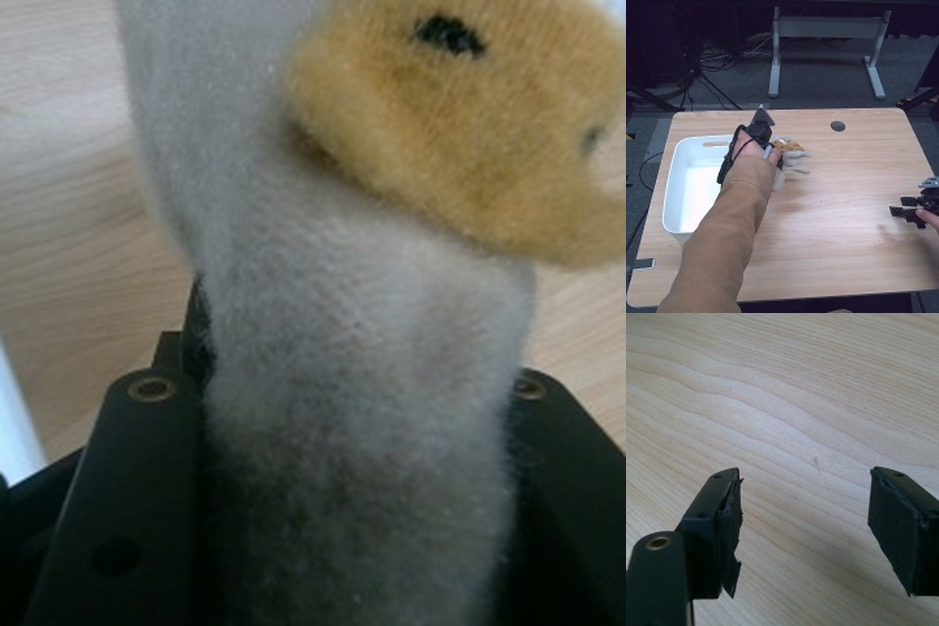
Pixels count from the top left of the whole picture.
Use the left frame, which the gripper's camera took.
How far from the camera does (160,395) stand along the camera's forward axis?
80 millimetres

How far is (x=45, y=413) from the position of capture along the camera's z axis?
20.8 cm

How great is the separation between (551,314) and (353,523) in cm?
27.5

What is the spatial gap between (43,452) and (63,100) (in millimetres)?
138

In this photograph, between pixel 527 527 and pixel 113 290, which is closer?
pixel 527 527

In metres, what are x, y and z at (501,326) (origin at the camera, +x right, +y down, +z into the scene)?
(0.022, 0.002, 0.068)

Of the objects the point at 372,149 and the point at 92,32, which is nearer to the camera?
the point at 372,149

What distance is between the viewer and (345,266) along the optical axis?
6.3 centimetres

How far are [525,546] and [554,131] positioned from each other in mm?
46

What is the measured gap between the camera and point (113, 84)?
223mm

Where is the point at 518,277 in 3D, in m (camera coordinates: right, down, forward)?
(0.024, -0.004, 0.070)

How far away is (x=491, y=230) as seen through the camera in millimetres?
66

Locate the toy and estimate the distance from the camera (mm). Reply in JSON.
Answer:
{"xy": [361, 326], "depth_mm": 63}

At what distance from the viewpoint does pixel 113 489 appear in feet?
0.196

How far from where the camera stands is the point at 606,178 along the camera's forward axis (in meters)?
0.329

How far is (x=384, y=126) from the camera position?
0.203 ft
